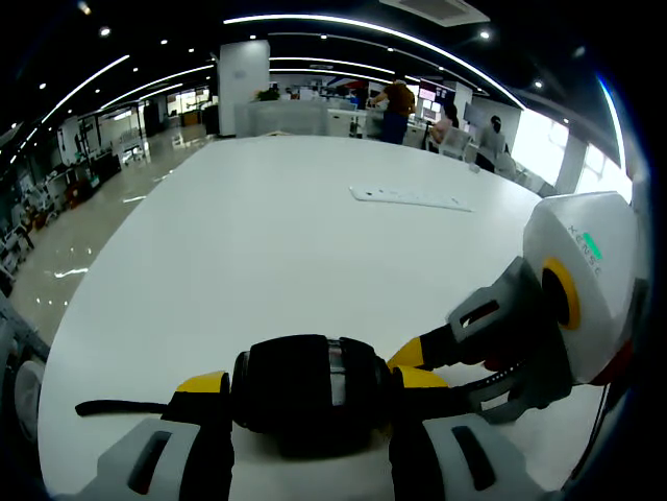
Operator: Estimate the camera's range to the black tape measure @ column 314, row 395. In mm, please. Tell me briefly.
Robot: The range from the camera to the black tape measure @ column 314, row 395 is 74 mm.
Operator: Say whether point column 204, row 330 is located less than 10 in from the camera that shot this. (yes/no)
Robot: Yes.
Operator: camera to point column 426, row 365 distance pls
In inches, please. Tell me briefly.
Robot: Seen from the camera, point column 426, row 365 lies at a depth of 4.7 in.
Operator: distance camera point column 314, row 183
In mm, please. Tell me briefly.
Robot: The depth of point column 314, row 183 is 411 mm.
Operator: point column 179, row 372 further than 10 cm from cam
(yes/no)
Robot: Yes.
